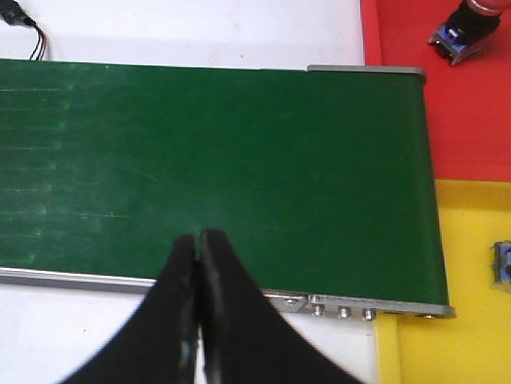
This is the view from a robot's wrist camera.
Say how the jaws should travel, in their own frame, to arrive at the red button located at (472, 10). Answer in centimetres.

right: 20.0cm, up: 3.7cm, forward: 26.1cm

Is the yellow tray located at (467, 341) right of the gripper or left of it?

right

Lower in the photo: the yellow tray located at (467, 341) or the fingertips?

the yellow tray located at (467, 341)

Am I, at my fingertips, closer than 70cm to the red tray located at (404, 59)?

yes

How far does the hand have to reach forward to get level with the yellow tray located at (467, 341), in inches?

5.7in

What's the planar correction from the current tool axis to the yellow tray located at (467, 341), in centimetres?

right: 17.2cm, down: 15.9cm

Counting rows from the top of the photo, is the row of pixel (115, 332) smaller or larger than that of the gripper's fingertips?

larger

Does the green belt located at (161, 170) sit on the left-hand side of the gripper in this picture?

yes

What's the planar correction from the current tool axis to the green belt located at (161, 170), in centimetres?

left: 2.5cm, down: 5.5cm

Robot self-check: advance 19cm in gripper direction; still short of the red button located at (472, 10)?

yes

